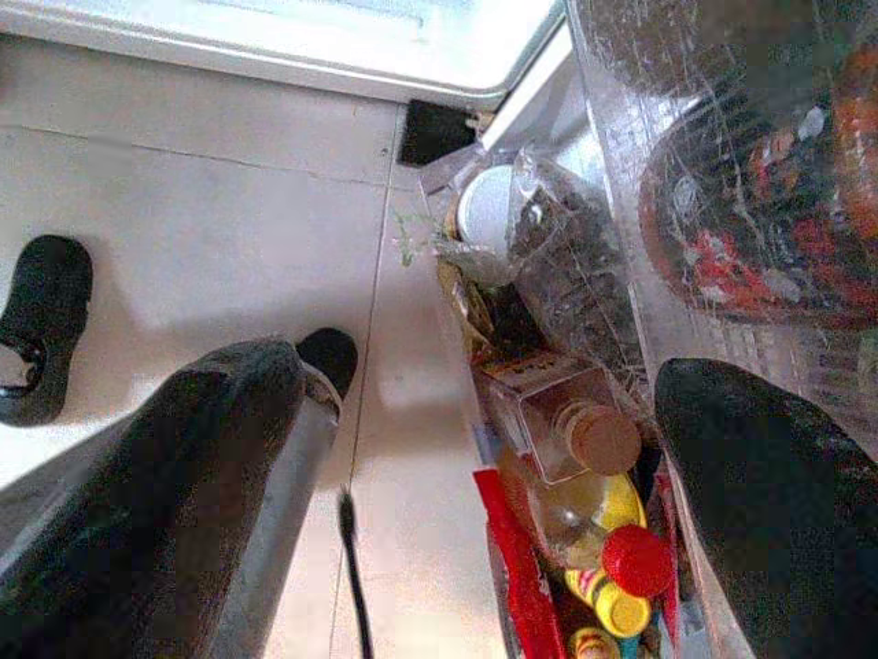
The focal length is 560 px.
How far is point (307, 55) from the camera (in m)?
0.46
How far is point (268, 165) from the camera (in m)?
0.60
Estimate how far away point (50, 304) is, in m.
0.55
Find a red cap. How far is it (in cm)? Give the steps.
Position in the image: (633, 560)
Endpoints: (637, 525), (637, 596)
Size in pixels = 596 − 525 = 71 px
Physical size ≈ 3.0 cm
Depth = focal length × physical size ÷ size in pixels = 560 × 3.0 ÷ 71 = 23.7 cm
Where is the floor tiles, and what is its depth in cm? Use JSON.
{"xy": [179, 232], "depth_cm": 60.1}
